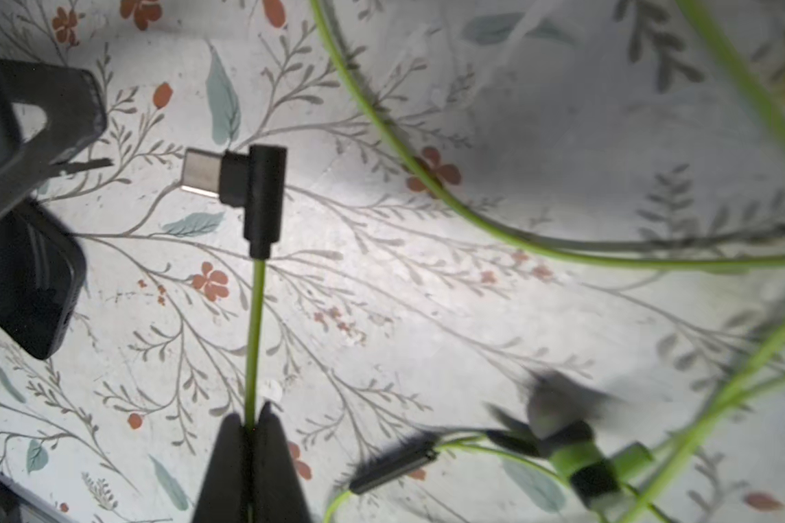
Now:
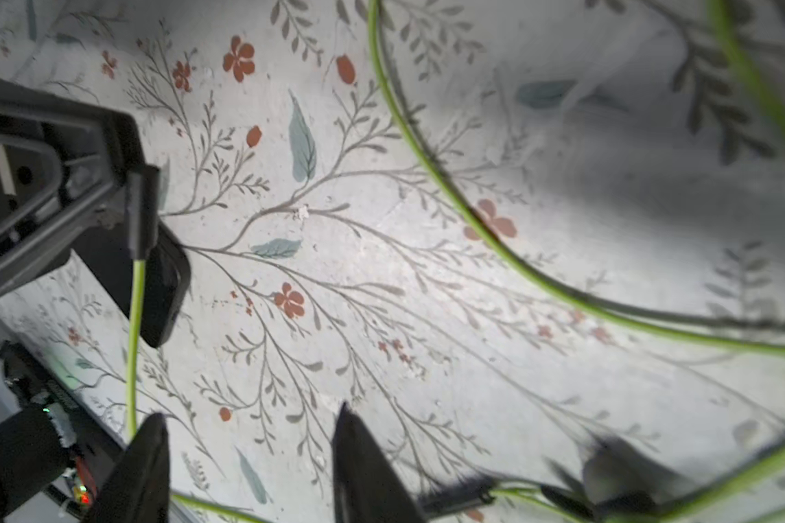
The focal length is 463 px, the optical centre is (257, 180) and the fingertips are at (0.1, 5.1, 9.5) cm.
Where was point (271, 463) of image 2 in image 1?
[192, 464]
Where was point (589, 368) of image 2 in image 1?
[530, 308]
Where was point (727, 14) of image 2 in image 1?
out of view
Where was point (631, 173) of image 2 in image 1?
[574, 108]
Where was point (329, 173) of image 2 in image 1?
[255, 132]
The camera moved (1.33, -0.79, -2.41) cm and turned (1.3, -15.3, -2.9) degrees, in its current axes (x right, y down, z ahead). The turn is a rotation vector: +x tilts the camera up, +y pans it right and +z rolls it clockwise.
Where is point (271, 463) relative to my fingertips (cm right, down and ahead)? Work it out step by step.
In image 1: (192, 464)
Lens distortion: small
Without the rotation = (192, 464) rotated by (-1.3, 15.3, 2.9) degrees = (302, 476)
Parallax in x = 302 - 271 = 31 px
Pixels from centre = 302 - 257 = 45 px
Depth = (focal length * move right - pixels from centre * move ahead) / parallax = (463 * 1.33 - 45 * (-2.41)) / 31 = (615.79 - (-108.45)) / 31 = 724.24 / 31 = 23.4 cm
Right of the camera: about 0.7 cm
Down from the camera: about 13.4 cm
From the fingertips = (right, down, depth) - fingertips = (0.7, 13.4, 23.4) - (0.1, 5.1, 9.5) = (0.6, 8.3, 13.9) cm
Would closing now pinch that exact spot? no
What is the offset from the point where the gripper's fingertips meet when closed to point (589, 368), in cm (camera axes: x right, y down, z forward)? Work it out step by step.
In image 1: (530, 308)
Lens distortion: small
Without the rotation = (530, 308) rotated by (-1.3, 15.3, 2.9) degrees = (727, 372)
Parallax in x = 727 - 589 = 138 px
Pixels from centre = 727 - 257 = 470 px
Depth = (focal length * move right - pixels from centre * move ahead) / parallax = (463 * 1.33 - 470 * (-2.41)) / 138 = (615.79 - (-1132.7)) / 138 = 1748.49 / 138 = 12.7 cm
Right of the camera: about 9.2 cm
Down from the camera: about 4.8 cm
From the fingertips = (right, down, depth) - fingertips = (9.2, 4.8, 12.7) - (0.1, 5.1, 9.5) = (9.1, -0.3, 3.2) cm
Would closing now pinch that exact spot? no
